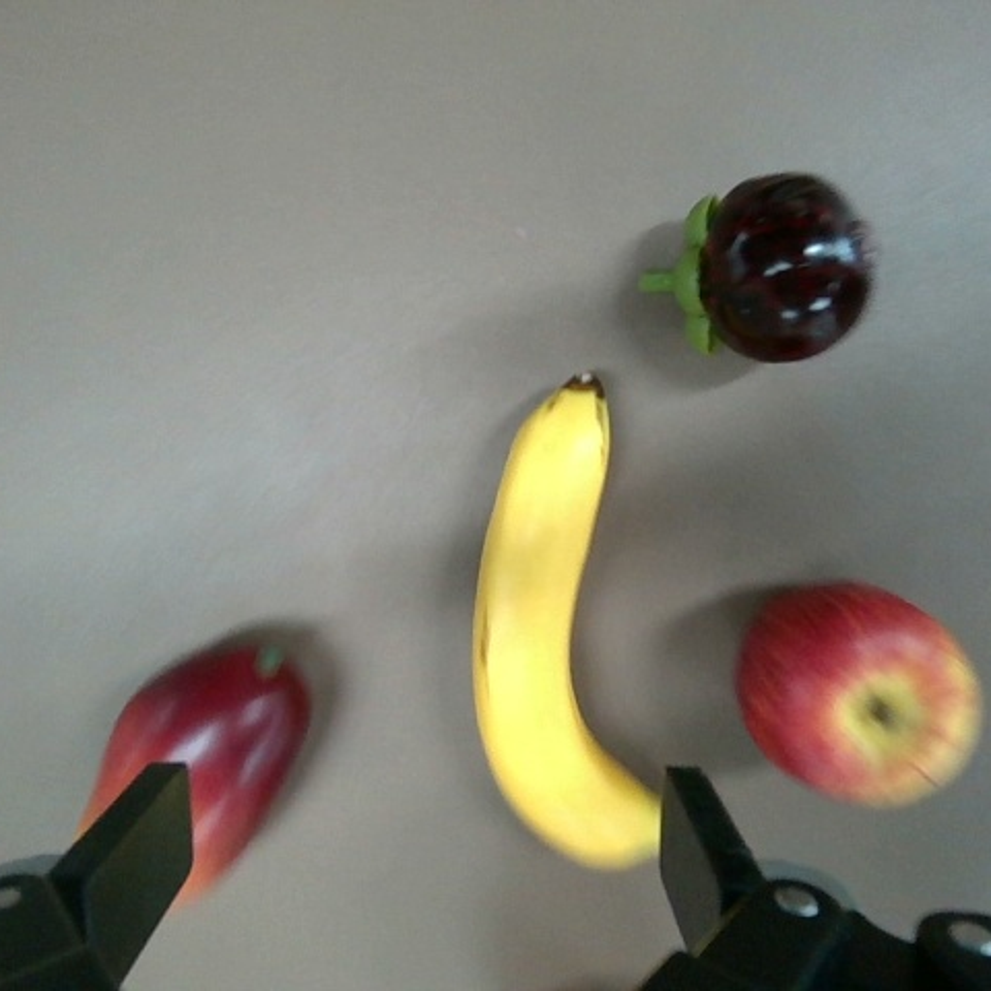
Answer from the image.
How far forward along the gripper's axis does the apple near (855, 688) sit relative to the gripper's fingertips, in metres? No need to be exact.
That'd be 0.09 m.
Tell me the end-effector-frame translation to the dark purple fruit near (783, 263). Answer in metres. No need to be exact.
Shift 0.11 m right, 0.13 m up and 0.10 m forward.
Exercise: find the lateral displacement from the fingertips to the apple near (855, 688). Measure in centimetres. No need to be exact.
For the apple near (855, 688): 13 cm right.
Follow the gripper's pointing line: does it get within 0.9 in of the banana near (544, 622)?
no
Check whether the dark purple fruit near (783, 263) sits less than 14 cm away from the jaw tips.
no
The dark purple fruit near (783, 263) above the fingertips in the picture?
Yes.
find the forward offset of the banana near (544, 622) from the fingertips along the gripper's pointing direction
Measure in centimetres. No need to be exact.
The banana near (544, 622): 12 cm.
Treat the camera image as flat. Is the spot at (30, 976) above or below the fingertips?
The spot at (30, 976) appears below the fingertips in the camera image.
